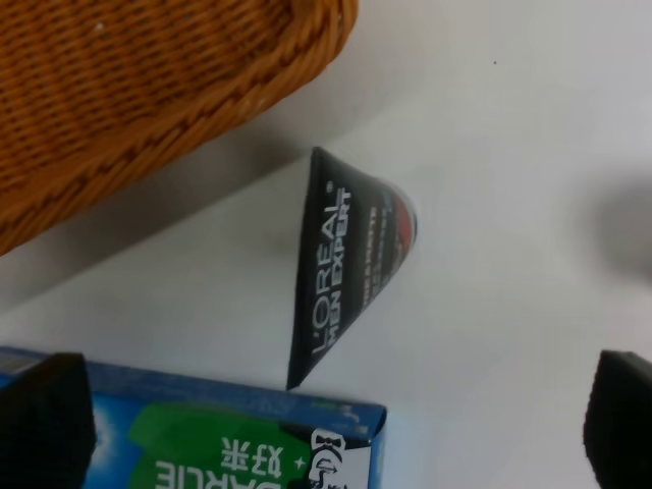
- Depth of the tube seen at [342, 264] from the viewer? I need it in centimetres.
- The camera is 21.0 centimetres from the tube seen at [342, 264].
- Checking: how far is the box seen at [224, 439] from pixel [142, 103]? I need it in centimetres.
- They're about 17.4 centimetres apart.
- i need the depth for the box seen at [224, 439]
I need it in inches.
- Approximately 11.9 inches.
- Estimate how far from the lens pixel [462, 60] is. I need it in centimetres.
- Pixel [462, 60] sits about 29.1 centimetres away.
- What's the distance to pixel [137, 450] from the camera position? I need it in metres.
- The depth is 0.315 metres.
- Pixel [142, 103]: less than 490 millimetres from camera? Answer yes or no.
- yes
